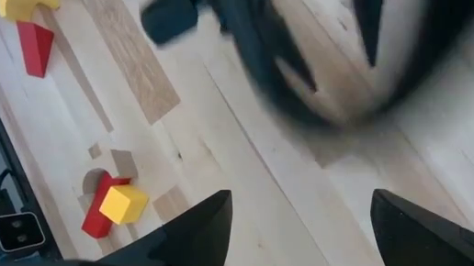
Teleop here, how wide is the yellow cube @ (125, 202) so I can set the jaws? Roughly is fine. Answer: approx. 0.04 meters
I want to know how far the yellow cube @ (125, 202) is from the camera. Roughly is fine. Answer: approx. 0.30 meters
